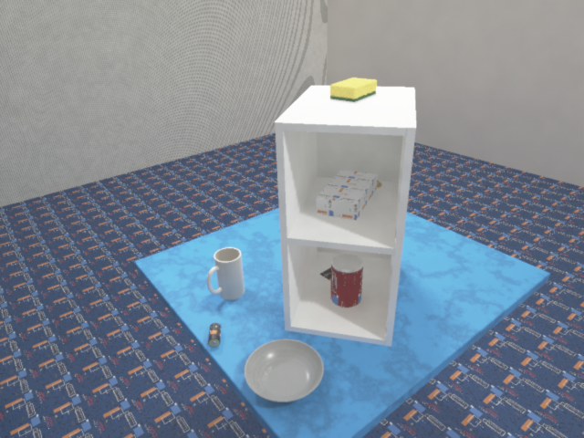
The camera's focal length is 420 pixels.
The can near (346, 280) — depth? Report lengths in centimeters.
96.2 centimeters

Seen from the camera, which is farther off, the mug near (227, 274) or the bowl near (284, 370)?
The mug

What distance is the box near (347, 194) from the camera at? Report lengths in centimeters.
92.0 centimeters

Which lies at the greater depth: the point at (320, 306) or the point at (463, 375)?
The point at (463, 375)

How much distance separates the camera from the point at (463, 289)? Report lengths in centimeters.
107.5 centimeters

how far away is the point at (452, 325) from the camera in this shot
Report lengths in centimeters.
96.3 centimeters

